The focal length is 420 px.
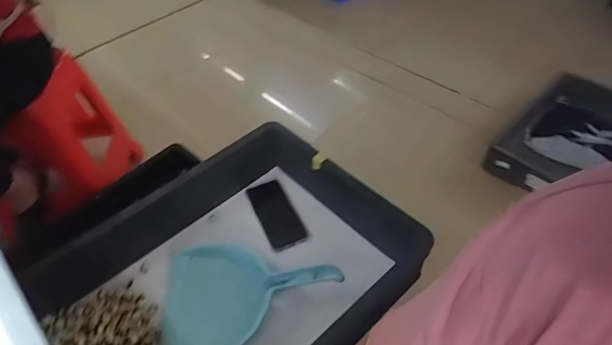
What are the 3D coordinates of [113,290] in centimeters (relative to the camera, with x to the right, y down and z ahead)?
(-33.9, 20.8, 72.8)

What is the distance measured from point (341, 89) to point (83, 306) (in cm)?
209.3

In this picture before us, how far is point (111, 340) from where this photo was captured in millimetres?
658

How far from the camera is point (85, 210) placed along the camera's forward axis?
4.168 ft

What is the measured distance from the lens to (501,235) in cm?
22.3

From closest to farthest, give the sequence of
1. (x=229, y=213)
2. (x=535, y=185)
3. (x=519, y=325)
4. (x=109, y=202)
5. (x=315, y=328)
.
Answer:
(x=519, y=325), (x=315, y=328), (x=229, y=213), (x=109, y=202), (x=535, y=185)

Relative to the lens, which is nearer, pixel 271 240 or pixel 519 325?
pixel 519 325

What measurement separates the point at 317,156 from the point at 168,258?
329 millimetres

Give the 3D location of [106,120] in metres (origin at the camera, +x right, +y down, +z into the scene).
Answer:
(-0.681, -0.176, 1.401)

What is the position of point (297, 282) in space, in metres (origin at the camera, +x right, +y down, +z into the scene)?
(-0.015, 0.176, 0.673)

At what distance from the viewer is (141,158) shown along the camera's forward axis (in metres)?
1.515

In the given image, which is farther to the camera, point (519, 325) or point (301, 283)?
point (301, 283)

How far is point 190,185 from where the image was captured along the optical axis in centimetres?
77.6

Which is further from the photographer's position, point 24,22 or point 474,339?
point 24,22

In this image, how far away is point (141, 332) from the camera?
0.674 metres

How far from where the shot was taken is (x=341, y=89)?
101.36 inches

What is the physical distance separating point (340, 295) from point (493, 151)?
2.918ft

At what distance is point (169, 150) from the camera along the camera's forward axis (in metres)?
1.239

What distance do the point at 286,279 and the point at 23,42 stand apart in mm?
936

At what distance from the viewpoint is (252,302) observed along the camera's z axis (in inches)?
26.36

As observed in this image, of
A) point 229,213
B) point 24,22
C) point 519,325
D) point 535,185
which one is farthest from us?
point 535,185

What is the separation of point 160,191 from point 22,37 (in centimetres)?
65.6

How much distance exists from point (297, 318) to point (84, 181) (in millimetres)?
899
